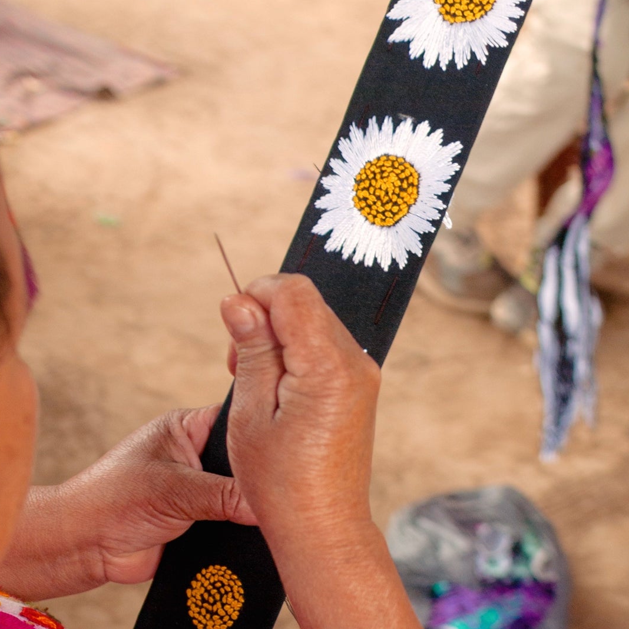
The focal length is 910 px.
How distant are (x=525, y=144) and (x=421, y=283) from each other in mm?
535

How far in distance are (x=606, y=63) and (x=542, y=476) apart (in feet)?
3.44

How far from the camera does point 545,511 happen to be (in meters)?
2.12

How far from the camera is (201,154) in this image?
3.37m

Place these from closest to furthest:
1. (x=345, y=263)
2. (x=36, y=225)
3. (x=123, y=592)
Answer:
(x=345, y=263)
(x=123, y=592)
(x=36, y=225)

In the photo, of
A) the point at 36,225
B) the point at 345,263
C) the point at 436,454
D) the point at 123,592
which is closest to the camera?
the point at 345,263

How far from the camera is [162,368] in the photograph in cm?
245

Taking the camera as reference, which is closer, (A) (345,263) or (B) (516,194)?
(A) (345,263)

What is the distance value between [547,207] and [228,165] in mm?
1157

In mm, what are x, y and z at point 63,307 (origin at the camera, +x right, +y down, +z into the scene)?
(-733, -22, 2627)

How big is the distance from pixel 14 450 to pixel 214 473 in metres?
0.34

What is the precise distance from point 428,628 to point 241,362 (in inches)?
47.3

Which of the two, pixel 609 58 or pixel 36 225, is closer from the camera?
pixel 609 58

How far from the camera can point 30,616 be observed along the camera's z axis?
84cm

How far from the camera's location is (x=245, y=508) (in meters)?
0.89

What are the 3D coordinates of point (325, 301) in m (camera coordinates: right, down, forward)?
(0.01, -0.01, 0.85)

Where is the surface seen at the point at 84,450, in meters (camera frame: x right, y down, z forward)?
(-0.56, 0.33, 2.16)

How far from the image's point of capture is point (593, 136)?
6.09 ft

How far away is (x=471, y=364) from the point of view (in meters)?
2.54

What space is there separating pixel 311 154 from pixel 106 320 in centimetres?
118

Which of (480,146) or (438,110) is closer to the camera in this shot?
(438,110)

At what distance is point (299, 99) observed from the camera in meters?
3.72

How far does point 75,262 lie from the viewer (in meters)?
2.81
